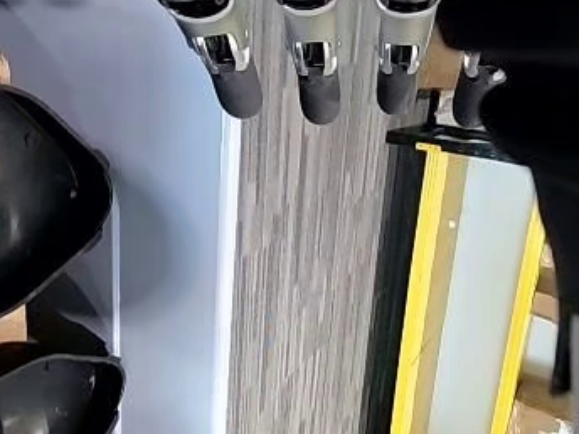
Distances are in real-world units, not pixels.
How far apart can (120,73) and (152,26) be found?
39mm

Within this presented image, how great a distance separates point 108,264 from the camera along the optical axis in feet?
1.274

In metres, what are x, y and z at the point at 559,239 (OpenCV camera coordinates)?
(0.033, 0.003, 0.061)

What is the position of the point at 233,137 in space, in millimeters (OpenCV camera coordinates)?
(-34, -49, 333)

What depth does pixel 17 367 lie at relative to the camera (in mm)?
334

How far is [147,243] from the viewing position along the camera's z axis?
371mm

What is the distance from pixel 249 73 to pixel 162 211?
0.693ft

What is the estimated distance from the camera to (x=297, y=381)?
1378 mm

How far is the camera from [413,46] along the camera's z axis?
6.00 inches

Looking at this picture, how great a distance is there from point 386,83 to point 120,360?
321 mm

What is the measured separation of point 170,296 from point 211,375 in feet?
0.208

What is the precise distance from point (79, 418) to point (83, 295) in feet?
0.296

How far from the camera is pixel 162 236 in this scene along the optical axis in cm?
36.5

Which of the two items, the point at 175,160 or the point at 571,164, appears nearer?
the point at 571,164

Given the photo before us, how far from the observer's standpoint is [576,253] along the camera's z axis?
58 mm

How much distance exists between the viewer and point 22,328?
34.9 cm

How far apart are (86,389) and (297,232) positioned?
86.3 centimetres

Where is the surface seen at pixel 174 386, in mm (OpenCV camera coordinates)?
(-83, 124, 397)

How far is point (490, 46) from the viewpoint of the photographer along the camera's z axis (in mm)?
60
